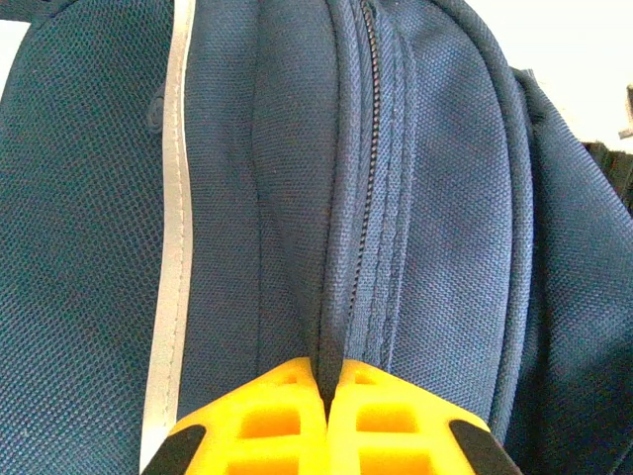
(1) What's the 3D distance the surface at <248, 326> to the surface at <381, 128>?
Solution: 6.5 centimetres
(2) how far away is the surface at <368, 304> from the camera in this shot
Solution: 8.7 centimetres
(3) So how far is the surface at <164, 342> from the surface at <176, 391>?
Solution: 1.5 centimetres
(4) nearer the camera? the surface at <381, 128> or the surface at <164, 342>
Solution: the surface at <381, 128>
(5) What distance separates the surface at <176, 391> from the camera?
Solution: 11.2 centimetres
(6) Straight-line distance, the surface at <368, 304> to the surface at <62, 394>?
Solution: 9.5 centimetres
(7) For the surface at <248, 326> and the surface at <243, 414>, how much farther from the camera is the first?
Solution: 4.1 centimetres
